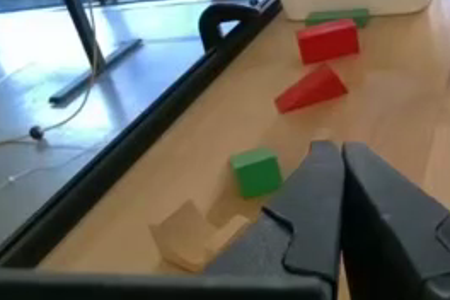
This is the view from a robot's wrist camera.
Can I get the width of the green block? Reply in plain English. About 1.2 inches across.
